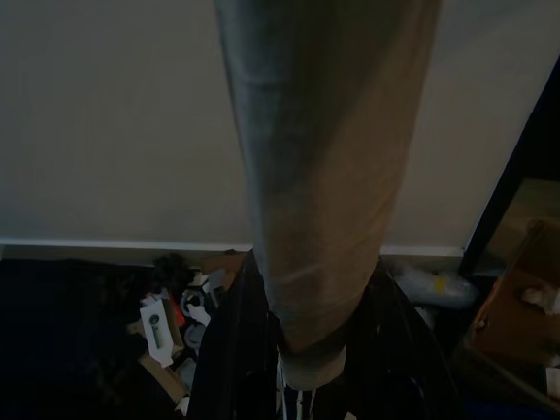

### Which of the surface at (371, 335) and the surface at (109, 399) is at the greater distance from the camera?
surface at (109, 399)

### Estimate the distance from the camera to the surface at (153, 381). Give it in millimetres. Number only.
922

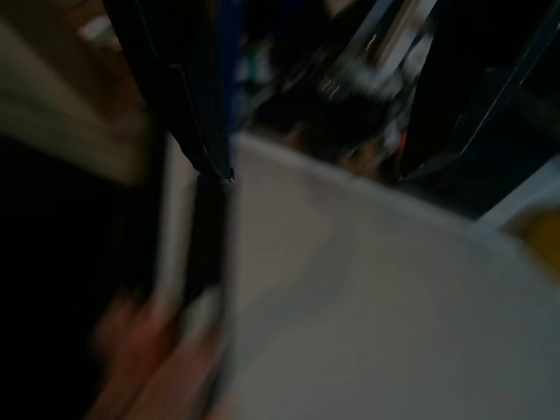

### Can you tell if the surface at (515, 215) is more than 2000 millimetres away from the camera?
No.

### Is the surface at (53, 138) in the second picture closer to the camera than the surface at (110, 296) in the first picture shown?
Yes.

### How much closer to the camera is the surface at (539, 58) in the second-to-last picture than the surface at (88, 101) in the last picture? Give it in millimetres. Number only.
283

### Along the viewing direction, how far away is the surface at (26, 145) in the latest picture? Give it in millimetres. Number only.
847

